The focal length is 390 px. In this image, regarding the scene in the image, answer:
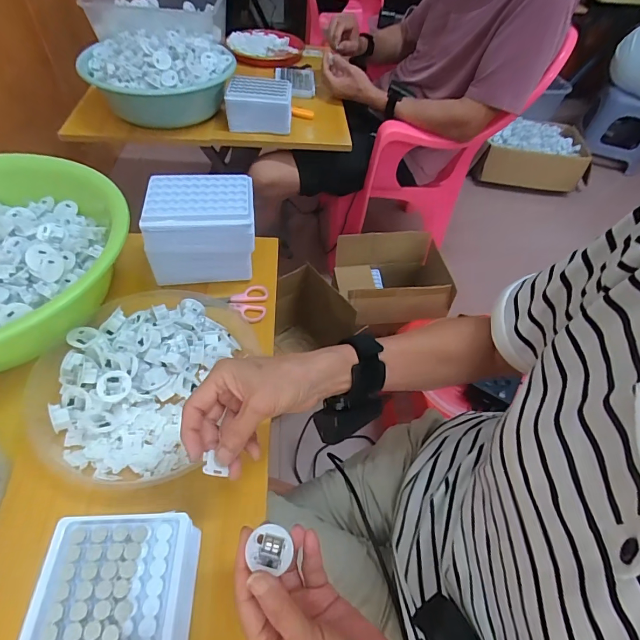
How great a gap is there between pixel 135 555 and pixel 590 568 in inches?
11.52

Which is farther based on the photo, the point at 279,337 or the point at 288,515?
the point at 279,337

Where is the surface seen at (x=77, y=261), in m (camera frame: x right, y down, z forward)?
(-0.305, -0.074, 0.487)

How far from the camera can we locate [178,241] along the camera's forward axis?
18.14 inches

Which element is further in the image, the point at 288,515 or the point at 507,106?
the point at 507,106

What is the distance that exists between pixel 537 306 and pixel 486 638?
24.0cm

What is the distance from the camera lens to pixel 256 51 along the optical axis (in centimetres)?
103.9

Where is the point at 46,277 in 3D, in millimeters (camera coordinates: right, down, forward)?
(-314, -49, 444)

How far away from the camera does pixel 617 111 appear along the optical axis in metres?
1.694

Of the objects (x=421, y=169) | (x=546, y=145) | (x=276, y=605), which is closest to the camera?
(x=276, y=605)

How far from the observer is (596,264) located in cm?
26.1

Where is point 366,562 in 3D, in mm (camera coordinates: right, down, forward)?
(49, 259, 414)

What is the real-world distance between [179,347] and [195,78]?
21.37 inches

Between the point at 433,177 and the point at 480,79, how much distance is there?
284 mm

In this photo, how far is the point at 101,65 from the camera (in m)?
0.711

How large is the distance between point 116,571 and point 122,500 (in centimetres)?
9.5

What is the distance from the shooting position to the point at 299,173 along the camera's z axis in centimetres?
85.6

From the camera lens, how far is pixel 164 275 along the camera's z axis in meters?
0.512

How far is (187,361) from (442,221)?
1.054 metres

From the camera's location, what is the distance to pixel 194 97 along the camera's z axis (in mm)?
726

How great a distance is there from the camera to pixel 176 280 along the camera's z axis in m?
0.526

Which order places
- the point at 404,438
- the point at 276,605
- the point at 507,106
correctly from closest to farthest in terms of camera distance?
the point at 276,605 < the point at 404,438 < the point at 507,106

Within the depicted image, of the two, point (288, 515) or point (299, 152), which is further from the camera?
point (299, 152)
